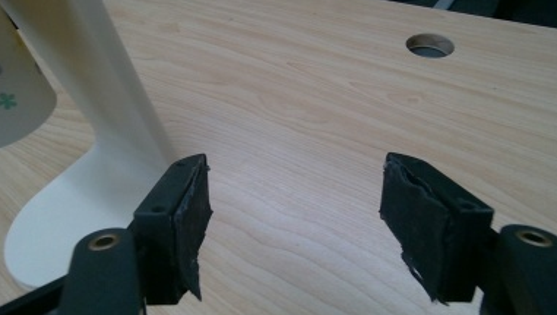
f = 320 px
Question: please estimate depth for the stand at (97, 145)
No need to be exact. Say it as you would aloud.
Answer: Twenty-seven centimetres

Question: Figure out whether the spot at (89, 3) or the spot at (370, 158) is nearer the camera.
Answer: The spot at (89, 3)

Question: In this picture, how far from the camera is the spot at (442, 32)? No need to be exact. Say it as you would aloud.
Answer: Thirty-six centimetres

